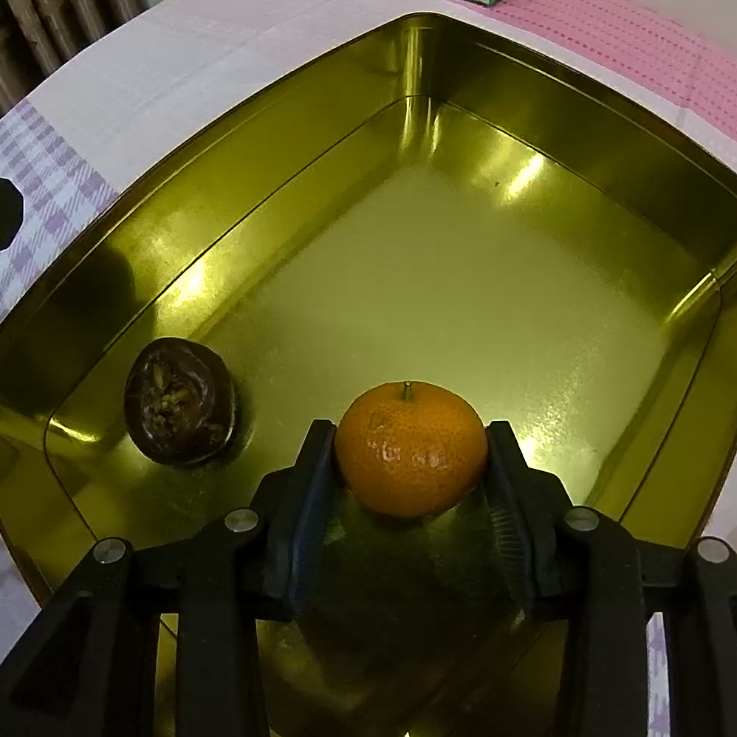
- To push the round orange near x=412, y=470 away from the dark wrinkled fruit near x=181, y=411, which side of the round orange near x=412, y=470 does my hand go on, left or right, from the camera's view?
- Left.
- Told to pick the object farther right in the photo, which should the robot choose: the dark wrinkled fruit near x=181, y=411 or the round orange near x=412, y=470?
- The round orange.
